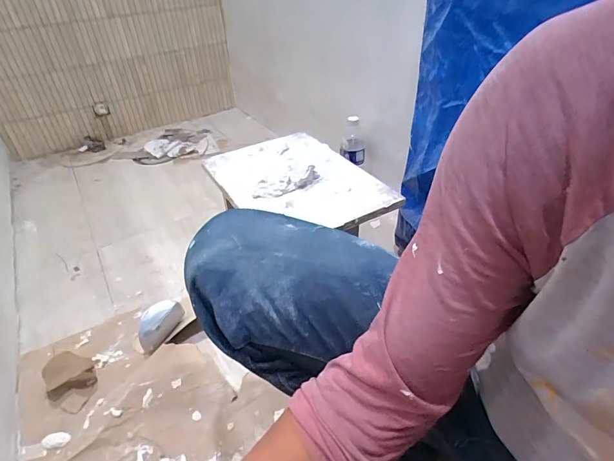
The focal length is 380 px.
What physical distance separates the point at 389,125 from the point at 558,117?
2.985 ft

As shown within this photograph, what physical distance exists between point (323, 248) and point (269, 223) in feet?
0.208

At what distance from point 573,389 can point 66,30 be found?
1921 mm

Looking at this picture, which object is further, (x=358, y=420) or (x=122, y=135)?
(x=122, y=135)

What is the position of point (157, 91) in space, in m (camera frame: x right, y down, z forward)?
(-0.688, -0.640, 1.738)

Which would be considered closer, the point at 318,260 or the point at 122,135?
the point at 318,260

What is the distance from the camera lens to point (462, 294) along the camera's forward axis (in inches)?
9.95

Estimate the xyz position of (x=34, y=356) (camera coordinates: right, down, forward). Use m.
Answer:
(-0.575, 0.265, 0.796)

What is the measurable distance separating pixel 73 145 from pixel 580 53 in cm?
190.9

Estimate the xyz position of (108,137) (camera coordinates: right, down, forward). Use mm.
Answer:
(-935, -436, 1778)

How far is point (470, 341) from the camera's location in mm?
267

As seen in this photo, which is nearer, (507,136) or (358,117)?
(507,136)

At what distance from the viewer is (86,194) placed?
4.250ft

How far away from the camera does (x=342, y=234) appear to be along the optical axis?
433 mm

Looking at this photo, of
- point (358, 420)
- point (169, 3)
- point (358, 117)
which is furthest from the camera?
point (169, 3)

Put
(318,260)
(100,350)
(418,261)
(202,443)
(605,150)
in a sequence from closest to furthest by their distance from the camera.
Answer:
(605,150) → (418,261) → (318,260) → (202,443) → (100,350)

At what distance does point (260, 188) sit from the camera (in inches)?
30.15

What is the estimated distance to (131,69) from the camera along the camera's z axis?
1.724m

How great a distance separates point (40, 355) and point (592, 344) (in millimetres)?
947

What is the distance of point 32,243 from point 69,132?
2.392 feet

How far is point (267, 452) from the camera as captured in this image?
0.334 metres

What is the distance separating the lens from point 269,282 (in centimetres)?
37.3

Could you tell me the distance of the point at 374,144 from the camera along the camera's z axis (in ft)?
3.613
